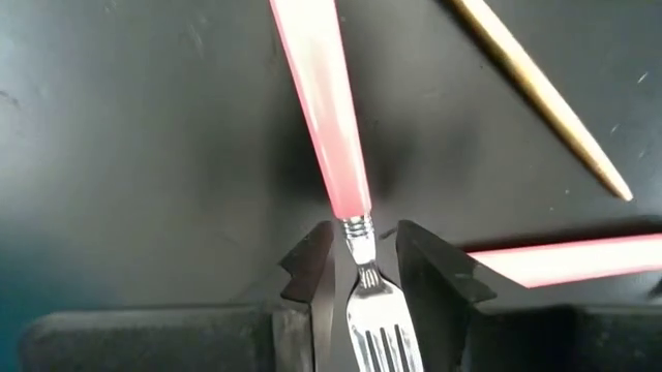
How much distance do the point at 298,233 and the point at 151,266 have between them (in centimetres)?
6.0

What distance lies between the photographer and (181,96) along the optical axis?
0.373 feet

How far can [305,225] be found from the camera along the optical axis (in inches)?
5.09

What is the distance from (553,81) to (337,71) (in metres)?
0.07

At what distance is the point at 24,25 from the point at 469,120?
14.9cm

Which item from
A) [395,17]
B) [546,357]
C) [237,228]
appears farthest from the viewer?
[237,228]

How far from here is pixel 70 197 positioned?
4.87 inches

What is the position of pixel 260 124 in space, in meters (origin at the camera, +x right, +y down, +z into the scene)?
(-0.024, -0.021, 0.117)

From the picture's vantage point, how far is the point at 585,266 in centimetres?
13.1

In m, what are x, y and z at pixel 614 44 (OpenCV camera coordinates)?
(0.095, -0.047, 0.112)

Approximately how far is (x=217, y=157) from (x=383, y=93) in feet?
0.20

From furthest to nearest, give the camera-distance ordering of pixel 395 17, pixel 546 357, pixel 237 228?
pixel 237 228, pixel 395 17, pixel 546 357

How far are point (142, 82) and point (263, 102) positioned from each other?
41mm

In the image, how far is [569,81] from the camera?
11.5cm

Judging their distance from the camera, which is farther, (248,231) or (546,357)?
(248,231)

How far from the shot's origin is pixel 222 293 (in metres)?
0.14

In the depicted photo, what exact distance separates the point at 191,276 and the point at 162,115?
0.06m

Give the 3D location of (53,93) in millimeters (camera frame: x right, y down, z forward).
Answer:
(-93, -31, 113)

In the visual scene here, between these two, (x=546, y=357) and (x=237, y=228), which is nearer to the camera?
(x=546, y=357)

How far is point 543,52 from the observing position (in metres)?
0.11

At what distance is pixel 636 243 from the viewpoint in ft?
0.42

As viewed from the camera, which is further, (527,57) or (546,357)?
(527,57)

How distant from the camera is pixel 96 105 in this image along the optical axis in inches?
4.49
